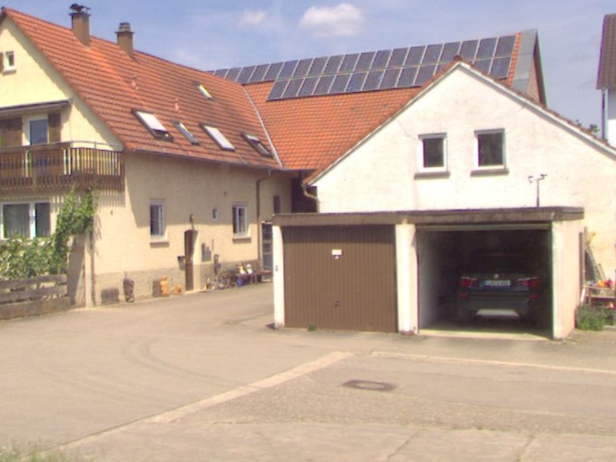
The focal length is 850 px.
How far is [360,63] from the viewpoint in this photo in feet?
139

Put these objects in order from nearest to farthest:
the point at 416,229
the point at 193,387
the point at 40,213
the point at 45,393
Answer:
the point at 45,393
the point at 193,387
the point at 416,229
the point at 40,213

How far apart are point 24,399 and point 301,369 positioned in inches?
200

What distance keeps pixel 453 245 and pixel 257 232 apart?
14005 millimetres

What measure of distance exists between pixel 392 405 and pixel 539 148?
13.6 m

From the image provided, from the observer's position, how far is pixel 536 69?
41.9 meters

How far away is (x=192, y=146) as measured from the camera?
30.0 meters

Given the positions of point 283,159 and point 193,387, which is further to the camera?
point 283,159

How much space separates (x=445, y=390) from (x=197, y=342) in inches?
239

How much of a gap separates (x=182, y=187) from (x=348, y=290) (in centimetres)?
1188

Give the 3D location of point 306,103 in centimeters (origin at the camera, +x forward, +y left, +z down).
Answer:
(4146, 22, -584)

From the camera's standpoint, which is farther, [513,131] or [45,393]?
[513,131]

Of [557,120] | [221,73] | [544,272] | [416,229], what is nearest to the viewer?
[416,229]

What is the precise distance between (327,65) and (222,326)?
24672 millimetres

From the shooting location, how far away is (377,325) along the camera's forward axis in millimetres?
18817

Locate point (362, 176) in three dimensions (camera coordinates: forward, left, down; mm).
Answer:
(24990, -1463, -1489)

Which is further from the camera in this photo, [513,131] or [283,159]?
[283,159]

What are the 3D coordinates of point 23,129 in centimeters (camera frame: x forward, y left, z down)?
(2707, 938, -325)

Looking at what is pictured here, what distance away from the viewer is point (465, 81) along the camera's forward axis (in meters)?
23.9

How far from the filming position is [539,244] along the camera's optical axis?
2327cm

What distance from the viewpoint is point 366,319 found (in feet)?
62.1

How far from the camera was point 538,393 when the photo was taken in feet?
41.2

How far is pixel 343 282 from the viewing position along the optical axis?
62.5 feet
